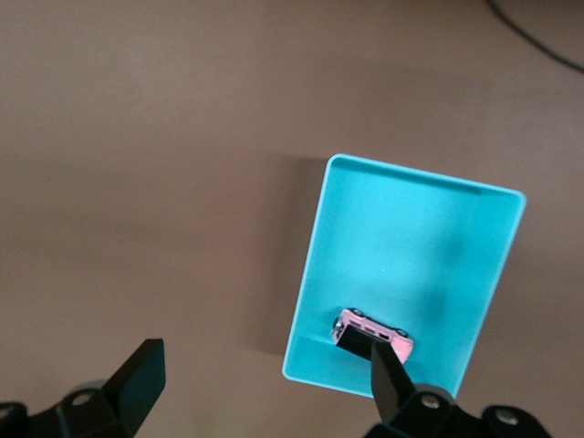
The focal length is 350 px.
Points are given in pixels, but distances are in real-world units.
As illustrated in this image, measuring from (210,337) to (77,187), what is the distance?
0.319 meters

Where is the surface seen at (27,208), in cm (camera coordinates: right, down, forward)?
(-42.9, -1.9, 56.4)

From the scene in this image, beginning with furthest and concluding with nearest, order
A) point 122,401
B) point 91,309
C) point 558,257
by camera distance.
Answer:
point 91,309, point 558,257, point 122,401

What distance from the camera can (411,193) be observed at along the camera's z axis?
499 mm

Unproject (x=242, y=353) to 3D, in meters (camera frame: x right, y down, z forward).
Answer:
(-0.086, 0.221, 0.584)

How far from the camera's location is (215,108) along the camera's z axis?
50.2 cm

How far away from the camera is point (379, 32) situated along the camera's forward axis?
1.513ft

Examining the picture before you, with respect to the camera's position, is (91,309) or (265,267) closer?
(265,267)

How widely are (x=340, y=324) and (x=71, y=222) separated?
1.492ft

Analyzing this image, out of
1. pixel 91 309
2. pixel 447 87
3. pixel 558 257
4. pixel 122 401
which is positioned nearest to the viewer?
pixel 122 401

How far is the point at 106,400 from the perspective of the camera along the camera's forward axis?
10.7 cm

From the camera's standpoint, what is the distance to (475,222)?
474mm

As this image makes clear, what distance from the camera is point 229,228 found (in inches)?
21.21

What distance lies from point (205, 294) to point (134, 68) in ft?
1.157

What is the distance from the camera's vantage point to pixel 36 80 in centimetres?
51.8

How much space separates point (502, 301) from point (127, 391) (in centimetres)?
54.9

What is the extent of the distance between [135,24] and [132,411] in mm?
527

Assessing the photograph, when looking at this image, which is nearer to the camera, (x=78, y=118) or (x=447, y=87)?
(x=447, y=87)

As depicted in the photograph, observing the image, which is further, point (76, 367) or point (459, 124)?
point (76, 367)

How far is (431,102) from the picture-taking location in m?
0.473

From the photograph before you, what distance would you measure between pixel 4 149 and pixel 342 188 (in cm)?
52.7

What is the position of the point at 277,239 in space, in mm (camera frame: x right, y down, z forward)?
(-25, 29, 534)

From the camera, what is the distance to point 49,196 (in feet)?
1.824
